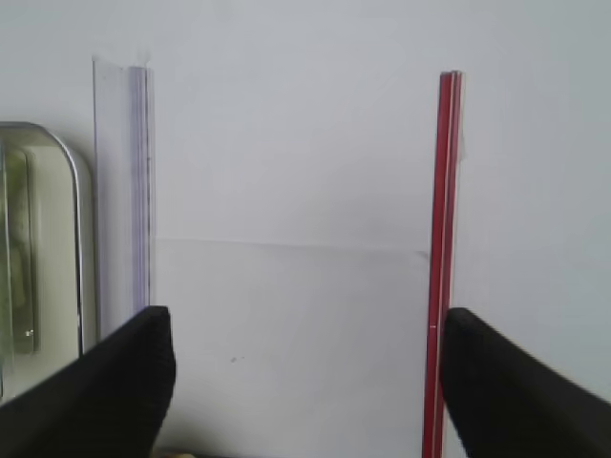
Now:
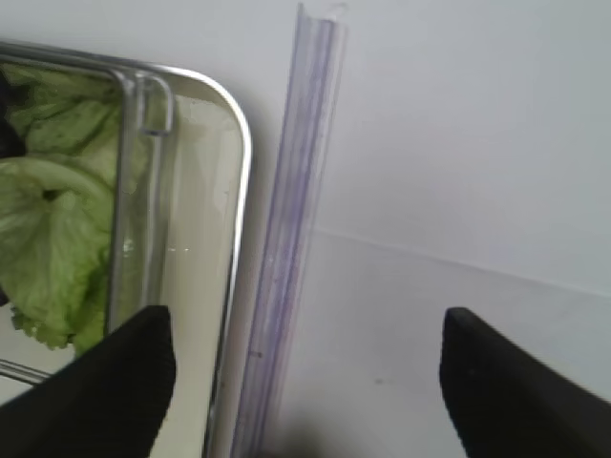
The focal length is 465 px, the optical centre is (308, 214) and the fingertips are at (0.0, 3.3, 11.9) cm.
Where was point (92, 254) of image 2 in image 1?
out of view
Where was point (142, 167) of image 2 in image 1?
out of view
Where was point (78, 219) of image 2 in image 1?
out of view
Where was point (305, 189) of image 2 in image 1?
[142, 204]
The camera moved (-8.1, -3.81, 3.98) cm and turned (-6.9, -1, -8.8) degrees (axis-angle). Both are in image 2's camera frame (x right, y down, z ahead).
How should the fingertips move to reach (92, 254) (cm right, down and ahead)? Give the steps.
In image 1: out of view, so can't triangulate
Estimated depth ≈ 20.5 cm
Right of the camera = (x − centre x) × depth / focal length = (92 − 308) × 20.5 / 465 = -9.5 cm
Down from the camera = (y − centre y) × depth / focal length = (254 − 214) × 20.5 / 465 = 1.8 cm
From the fingertips = (right, down, depth) − fingertips = (-9.5, 1.8, 20.5) − (0.0, 3.3, 11.9) = (-9.5, -1.5, 8.6) cm
Between the fingers? no
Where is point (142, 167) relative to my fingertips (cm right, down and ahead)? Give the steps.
In image 1: out of view, so can't triangulate
Estimated depth ≈ 18.9 cm
Right of the camera = (x − centre x) × depth / focal length = (142 − 308) × 18.9 / 465 = -6.7 cm
Down from the camera = (y − centre y) × depth / focal length = (167 − 214) × 18.9 / 465 = -1.9 cm
From the fingertips = (right, down, depth) − fingertips = (-6.7, -1.9, 18.9) − (0.0, 3.3, 11.9) = (-6.7, -5.2, 7.0) cm
Between the fingers? no
